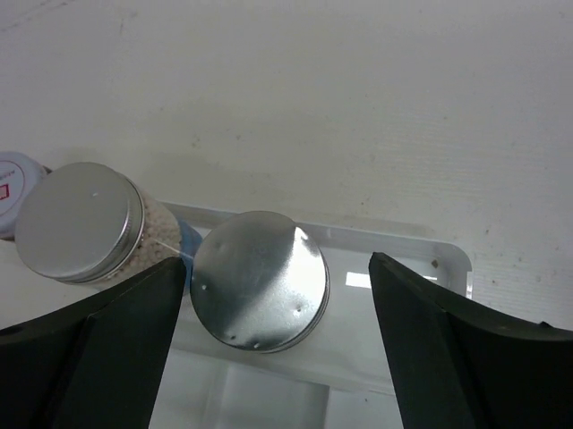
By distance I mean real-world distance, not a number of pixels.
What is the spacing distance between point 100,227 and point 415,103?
29.2 cm

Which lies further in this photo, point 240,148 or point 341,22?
point 341,22

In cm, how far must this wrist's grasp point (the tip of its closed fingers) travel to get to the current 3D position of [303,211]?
16.4

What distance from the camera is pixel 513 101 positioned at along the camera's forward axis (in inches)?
12.64

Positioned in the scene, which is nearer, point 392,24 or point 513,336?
point 513,336

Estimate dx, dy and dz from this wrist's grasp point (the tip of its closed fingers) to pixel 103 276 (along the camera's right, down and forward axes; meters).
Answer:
(-0.081, 0.008, 0.014)

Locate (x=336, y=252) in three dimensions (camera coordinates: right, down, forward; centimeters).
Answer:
(4.0, 2.9, 29.2)

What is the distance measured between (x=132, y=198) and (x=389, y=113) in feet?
0.832

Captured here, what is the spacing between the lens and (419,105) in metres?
0.331

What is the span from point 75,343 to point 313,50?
14.18 inches

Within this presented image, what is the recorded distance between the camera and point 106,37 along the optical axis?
0.405 meters

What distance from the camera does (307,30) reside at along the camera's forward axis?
0.374m

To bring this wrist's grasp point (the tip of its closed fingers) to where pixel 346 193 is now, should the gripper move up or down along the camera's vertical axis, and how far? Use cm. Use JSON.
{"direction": "up", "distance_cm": 4.1}

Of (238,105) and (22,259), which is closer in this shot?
(22,259)

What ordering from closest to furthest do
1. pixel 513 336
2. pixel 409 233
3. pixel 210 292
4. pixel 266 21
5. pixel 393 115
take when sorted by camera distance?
pixel 513 336
pixel 210 292
pixel 409 233
pixel 393 115
pixel 266 21

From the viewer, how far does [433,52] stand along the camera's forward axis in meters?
0.348

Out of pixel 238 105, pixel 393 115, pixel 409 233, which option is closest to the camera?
pixel 409 233

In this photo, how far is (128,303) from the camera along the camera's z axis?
99 mm

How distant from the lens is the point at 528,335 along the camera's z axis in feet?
0.199

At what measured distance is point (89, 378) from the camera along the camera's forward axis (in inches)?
3.13

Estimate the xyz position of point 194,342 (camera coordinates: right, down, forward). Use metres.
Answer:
(-0.075, 0.101, 0.282)

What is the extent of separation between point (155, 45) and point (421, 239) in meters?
0.352

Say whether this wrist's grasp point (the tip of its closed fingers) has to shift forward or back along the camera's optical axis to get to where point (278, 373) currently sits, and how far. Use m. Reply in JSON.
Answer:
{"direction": "forward", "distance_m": 0.116}

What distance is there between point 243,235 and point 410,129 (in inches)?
9.32

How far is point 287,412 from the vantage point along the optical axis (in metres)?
0.258

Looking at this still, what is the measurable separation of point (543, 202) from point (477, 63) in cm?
14.8

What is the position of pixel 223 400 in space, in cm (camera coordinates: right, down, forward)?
(-4.9, 13.9, 26.5)
